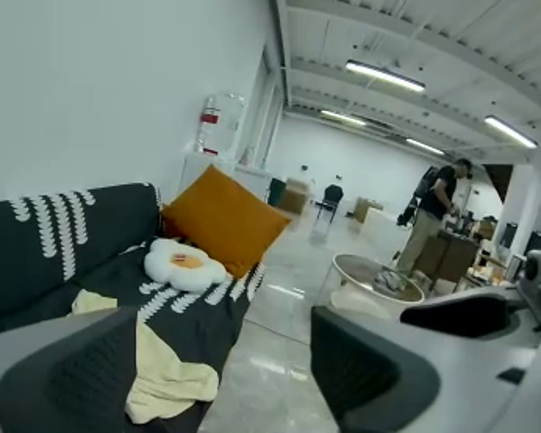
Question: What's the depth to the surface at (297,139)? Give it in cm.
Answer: About 483.2 centimetres from the camera.

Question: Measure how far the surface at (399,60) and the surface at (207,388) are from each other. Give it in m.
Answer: 4.333 metres or so.

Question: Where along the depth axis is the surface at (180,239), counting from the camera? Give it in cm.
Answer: Roughly 111.1 centimetres.

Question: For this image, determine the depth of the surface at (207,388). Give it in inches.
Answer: 18.7 inches, roughly.

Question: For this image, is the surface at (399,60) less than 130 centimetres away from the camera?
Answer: No.

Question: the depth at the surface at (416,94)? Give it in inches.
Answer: About 153.1 inches.

